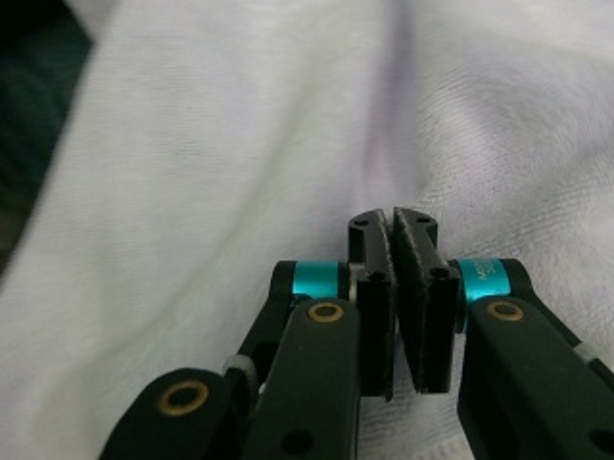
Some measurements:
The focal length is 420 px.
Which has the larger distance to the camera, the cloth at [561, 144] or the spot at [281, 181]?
The spot at [281, 181].
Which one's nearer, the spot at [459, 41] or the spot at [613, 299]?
The spot at [613, 299].
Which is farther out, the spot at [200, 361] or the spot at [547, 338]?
The spot at [200, 361].
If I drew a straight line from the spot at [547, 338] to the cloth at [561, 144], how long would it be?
Approximately 0.091 metres.
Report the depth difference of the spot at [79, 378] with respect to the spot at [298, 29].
Approximately -0.030 metres.
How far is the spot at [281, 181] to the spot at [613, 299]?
Approximately 0.116 metres.
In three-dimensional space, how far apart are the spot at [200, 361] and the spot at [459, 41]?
Approximately 0.151 metres.
